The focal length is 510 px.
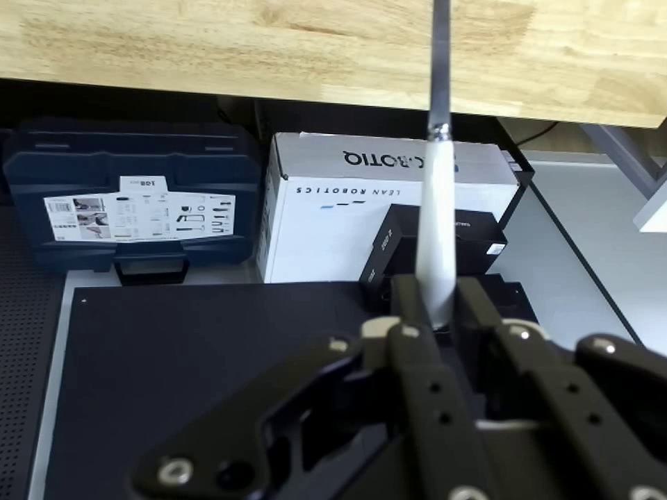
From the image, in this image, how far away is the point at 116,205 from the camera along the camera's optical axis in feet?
2.735

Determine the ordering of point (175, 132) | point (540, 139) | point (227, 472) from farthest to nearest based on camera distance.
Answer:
point (540, 139)
point (175, 132)
point (227, 472)

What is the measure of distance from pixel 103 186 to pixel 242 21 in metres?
0.459

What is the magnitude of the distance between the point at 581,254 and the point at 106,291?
43.37 inches

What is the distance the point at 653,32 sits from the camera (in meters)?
0.541

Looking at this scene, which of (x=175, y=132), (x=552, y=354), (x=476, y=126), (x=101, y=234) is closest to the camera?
(x=552, y=354)

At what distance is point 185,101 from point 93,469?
0.607 meters

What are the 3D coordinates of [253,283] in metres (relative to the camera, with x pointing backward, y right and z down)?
(-0.948, -0.147, 0.063)

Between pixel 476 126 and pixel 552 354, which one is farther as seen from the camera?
pixel 476 126

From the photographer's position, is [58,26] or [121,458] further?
[121,458]

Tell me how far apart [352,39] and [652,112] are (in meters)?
0.408

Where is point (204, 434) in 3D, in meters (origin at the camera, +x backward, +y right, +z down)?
(-0.092, -0.023, 0.033)

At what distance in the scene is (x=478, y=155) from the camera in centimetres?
90.1

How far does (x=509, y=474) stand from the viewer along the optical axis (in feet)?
0.275

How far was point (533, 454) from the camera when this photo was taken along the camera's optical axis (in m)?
0.088

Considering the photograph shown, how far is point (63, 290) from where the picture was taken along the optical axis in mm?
922

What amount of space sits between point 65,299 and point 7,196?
19.7 cm

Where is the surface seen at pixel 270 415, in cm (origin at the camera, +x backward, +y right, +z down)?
(-9.6, -1.2, 3.1)

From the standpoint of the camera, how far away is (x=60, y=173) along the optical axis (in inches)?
30.16

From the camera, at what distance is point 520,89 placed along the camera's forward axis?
562 mm

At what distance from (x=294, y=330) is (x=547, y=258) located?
2.327 feet

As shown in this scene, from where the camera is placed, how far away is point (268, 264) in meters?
0.913

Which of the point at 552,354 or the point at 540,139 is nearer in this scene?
the point at 552,354
